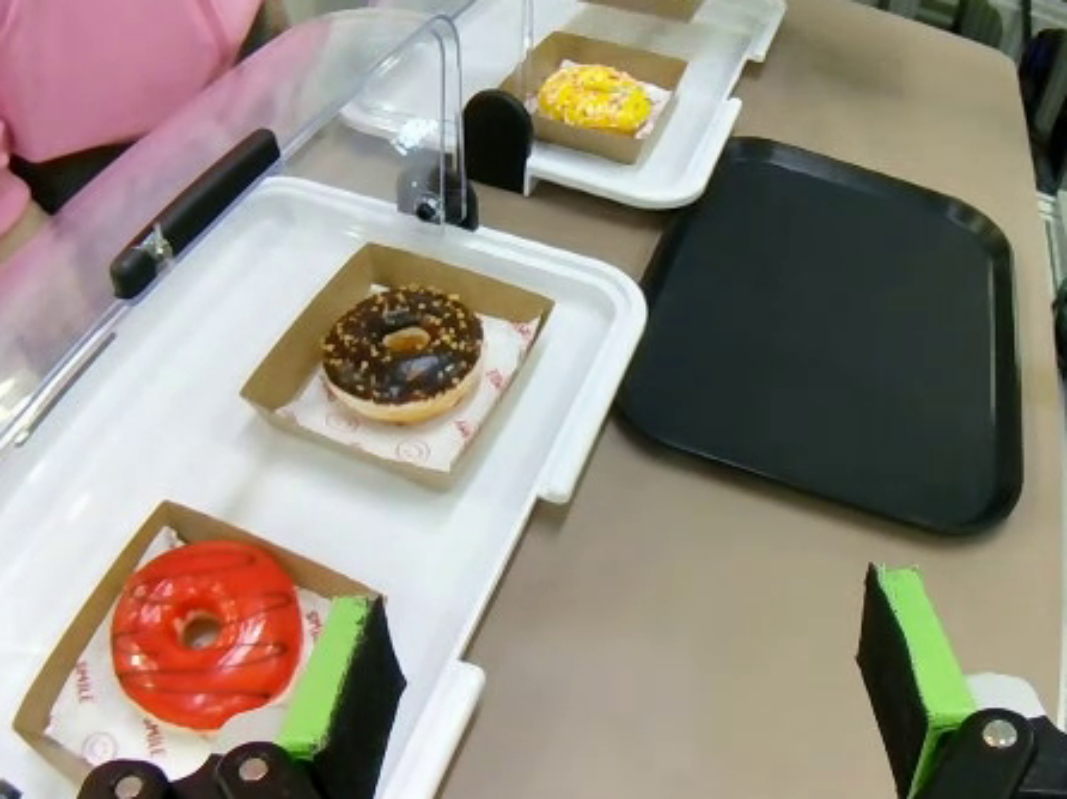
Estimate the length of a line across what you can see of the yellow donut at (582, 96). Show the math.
True size: about 8.8 cm
Opposite edges: (542, 89), (649, 104)
Size in the image = sqrt((649 - 542)^2 + (104 - 89)^2) = 108 px
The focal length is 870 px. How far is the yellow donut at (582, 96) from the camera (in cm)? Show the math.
Distance = focal length * true size / size in the image = 870 * 8.8 / 108 = 70.9 cm
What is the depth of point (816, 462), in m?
0.495
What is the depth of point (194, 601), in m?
0.357
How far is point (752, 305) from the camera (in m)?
0.583
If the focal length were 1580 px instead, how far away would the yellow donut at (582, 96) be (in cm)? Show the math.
Distance = focal length * true size / size in the image = 1580 * 8.8 / 108 = 128.7 cm
